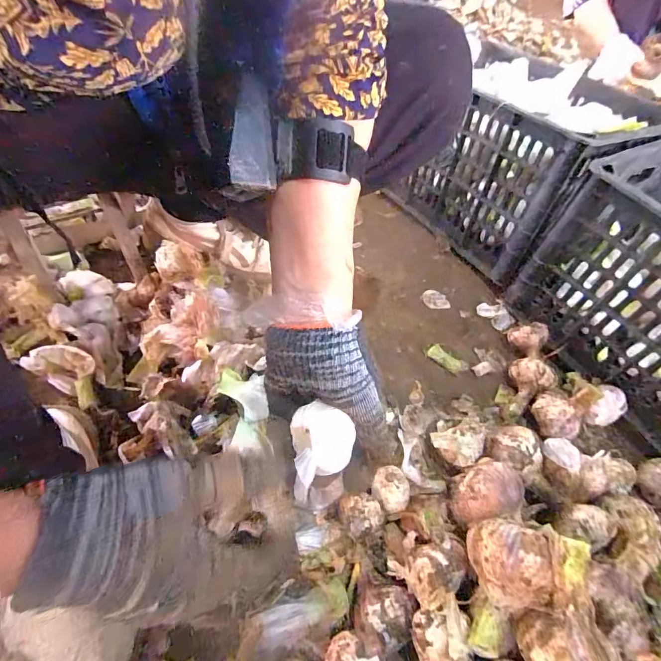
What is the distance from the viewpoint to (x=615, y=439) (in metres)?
0.493

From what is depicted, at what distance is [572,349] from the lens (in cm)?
54.0

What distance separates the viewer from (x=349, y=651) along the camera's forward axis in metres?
0.272

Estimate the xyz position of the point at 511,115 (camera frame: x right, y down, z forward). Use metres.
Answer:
(0.233, -0.278, 0.496)

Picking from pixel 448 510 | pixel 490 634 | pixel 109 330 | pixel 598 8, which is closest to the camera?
pixel 490 634

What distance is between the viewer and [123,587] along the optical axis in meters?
0.172

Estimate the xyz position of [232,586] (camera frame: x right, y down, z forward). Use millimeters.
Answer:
(-51, 133, 200)

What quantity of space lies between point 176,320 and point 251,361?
111mm

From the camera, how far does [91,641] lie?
0.914 ft

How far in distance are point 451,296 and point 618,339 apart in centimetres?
21.1

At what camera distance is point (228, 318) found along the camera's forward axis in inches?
18.71

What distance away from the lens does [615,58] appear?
3.156 feet

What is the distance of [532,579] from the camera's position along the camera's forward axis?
0.273 meters

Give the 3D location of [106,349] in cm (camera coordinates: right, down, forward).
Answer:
(-26.9, 2.2, 46.3)

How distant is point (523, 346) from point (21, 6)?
0.551 m

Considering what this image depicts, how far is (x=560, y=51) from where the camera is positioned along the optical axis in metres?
1.397

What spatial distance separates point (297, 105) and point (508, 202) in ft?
1.352

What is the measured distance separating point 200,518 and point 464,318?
0.465 metres

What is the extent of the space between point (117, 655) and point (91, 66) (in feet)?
1.251

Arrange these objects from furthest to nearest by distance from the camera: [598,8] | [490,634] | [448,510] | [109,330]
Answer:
[598,8], [109,330], [448,510], [490,634]

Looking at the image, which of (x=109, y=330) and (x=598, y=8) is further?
(x=598, y=8)

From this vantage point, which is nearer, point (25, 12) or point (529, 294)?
point (25, 12)
